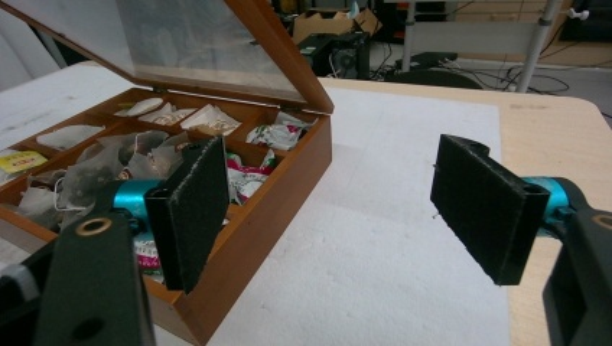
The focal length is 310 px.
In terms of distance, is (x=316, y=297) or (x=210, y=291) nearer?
(x=210, y=291)

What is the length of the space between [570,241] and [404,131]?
28.3 cm

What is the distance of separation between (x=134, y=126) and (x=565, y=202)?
323 millimetres

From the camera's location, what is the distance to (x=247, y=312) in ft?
0.633

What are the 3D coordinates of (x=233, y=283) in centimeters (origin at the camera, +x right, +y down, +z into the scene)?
(-4.4, 6.7, 19.1)

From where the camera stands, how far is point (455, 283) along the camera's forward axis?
0.638ft

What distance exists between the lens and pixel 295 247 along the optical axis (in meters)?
0.229

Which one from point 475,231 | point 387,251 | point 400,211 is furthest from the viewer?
point 400,211

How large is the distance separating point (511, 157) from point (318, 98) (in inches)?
8.10

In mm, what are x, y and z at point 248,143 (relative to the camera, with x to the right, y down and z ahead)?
(-45, -24, 251)

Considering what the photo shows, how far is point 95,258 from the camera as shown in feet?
0.196

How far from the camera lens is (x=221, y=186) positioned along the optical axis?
10.5 cm

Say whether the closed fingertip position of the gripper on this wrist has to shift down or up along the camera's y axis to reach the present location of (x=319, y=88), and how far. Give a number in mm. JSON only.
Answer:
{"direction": "up", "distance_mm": 78}

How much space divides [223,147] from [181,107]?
27.0 cm

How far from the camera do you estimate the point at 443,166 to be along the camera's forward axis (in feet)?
0.339

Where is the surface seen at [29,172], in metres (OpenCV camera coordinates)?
(-0.219, -0.001, 0.246)

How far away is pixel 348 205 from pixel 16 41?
1998 mm

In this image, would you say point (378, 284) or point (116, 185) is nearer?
point (116, 185)

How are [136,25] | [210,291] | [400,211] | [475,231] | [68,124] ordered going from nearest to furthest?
[475,231], [210,291], [400,211], [136,25], [68,124]

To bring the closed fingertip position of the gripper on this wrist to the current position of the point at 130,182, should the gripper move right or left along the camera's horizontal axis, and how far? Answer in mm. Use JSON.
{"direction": "left", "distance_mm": 59}

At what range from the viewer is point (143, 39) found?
0.286 meters

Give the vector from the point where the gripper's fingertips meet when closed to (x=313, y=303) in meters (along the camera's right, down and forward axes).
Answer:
(-0.004, 0.072, 0.081)

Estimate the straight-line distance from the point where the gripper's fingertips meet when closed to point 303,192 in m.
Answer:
0.148

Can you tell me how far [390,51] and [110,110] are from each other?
2.562 m

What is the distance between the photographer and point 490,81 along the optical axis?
1956mm

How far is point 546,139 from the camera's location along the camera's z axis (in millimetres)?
332

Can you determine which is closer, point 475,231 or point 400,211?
point 475,231
